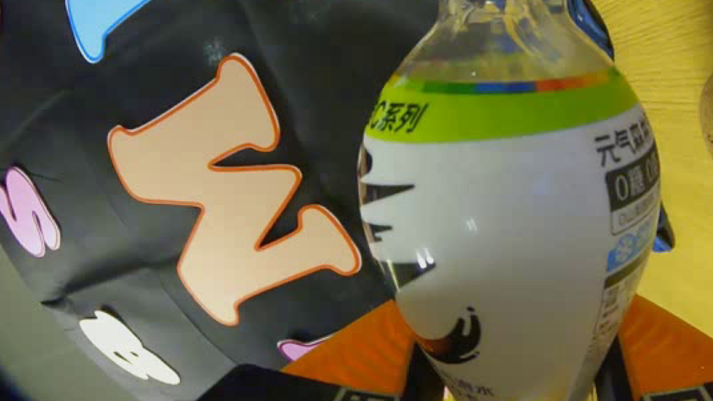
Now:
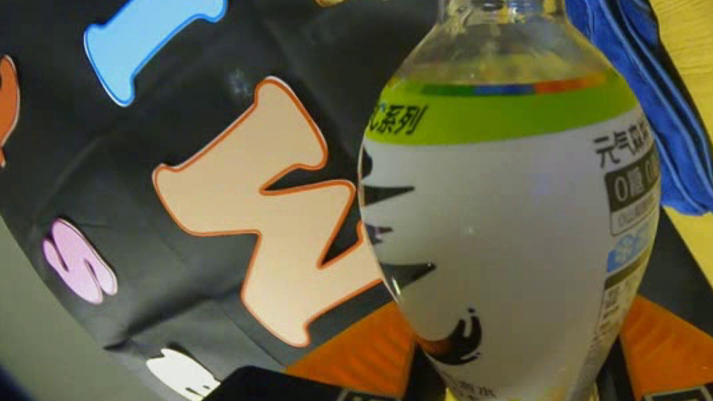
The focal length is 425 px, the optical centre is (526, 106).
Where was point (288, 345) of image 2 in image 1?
[217, 322]
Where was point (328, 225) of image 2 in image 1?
[270, 208]
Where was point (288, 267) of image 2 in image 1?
[227, 244]
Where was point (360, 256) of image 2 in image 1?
[302, 243]
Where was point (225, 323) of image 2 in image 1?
[159, 292]
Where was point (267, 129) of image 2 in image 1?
[224, 105]
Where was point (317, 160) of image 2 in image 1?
[268, 142]
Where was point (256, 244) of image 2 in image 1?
[198, 218]
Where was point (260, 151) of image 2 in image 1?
[214, 125]
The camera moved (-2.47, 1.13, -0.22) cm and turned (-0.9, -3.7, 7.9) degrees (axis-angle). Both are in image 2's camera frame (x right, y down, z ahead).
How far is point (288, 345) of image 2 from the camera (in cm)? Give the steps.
In image 1: (217, 322)
Lens distortion: too large to triangulate
Estimated depth ~ 52.5 cm
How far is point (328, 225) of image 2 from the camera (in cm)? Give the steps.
In image 1: (270, 208)
Lens distortion: too large to triangulate
Estimated depth ~ 54.1 cm
